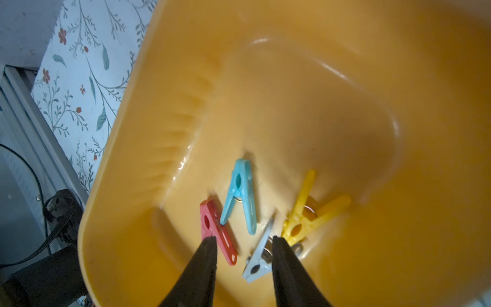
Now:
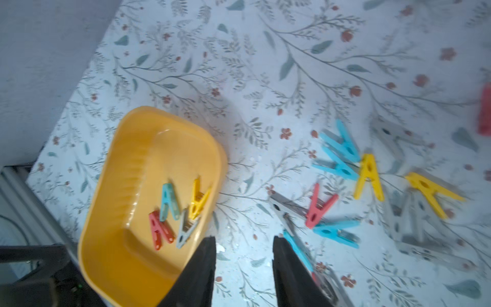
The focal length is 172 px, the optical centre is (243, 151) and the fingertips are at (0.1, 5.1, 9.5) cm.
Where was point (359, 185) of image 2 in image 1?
out of view
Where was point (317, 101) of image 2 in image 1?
out of view
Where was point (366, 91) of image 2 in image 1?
out of view
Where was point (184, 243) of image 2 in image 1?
[260, 278]
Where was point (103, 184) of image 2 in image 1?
[124, 134]
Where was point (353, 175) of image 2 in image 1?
out of view
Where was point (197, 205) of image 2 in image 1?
[304, 225]
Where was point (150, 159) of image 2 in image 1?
[213, 103]
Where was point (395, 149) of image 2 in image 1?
out of view
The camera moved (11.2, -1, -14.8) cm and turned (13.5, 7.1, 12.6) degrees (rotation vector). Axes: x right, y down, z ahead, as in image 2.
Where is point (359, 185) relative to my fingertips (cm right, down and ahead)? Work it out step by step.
Match in image 1: out of view, so can't triangulate
Depth ≈ 21.9 cm
Right of the camera ≈ 14.8 cm
Down from the camera ≈ 4.1 cm
From the fingertips = (right, down, depth) − fingertips = (14.8, 4.1, 21.9) − (0.1, 5.1, 9.5) = (14.7, -1.0, 12.4) cm
Between the fingers? no
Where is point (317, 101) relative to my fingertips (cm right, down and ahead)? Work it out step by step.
Match in image 1: out of view, so can't triangulate
Depth ≈ 24.4 cm
Right of the camera ≈ 10.6 cm
Down from the camera ≈ -6.5 cm
From the fingertips = (right, down, depth) − fingertips = (10.6, -6.5, 24.4) − (0.1, 5.1, 9.5) = (10.5, -11.6, 14.9) cm
Between the fingers? no
